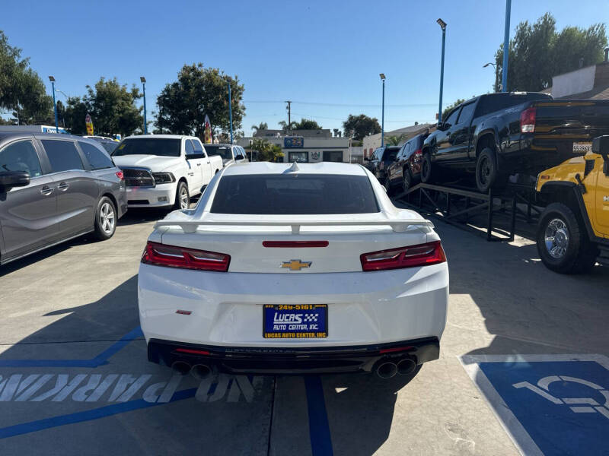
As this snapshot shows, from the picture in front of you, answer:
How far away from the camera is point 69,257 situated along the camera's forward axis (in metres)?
7.09

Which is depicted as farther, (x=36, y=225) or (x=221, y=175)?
(x=36, y=225)

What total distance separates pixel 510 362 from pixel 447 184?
8.27 meters

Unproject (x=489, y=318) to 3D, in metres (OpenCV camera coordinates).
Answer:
(1.86, 0.91, 4.52)

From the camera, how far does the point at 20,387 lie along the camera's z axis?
3217 millimetres

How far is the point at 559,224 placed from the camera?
239 inches

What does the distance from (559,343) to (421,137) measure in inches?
395

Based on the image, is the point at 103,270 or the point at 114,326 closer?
the point at 114,326

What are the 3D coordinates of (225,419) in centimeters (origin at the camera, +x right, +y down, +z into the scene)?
(-49, 121, 282)

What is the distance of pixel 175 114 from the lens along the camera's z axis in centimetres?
4312

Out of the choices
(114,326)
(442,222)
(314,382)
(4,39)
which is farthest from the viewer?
(4,39)

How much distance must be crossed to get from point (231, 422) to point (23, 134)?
5337mm

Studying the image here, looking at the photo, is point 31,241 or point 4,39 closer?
point 31,241

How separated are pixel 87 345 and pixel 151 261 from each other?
1700 mm

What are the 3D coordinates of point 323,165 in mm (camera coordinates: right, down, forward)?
(184, -595, 4254)

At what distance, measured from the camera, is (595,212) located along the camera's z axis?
5.33m

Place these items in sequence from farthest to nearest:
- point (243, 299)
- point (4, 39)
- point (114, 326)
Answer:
point (4, 39) → point (114, 326) → point (243, 299)

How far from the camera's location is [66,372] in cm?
342

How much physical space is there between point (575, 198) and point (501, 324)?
2.55m

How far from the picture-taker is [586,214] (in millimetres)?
5496

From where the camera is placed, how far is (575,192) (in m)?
5.63

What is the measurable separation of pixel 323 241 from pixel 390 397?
1.30m

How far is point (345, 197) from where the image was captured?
11.7 feet
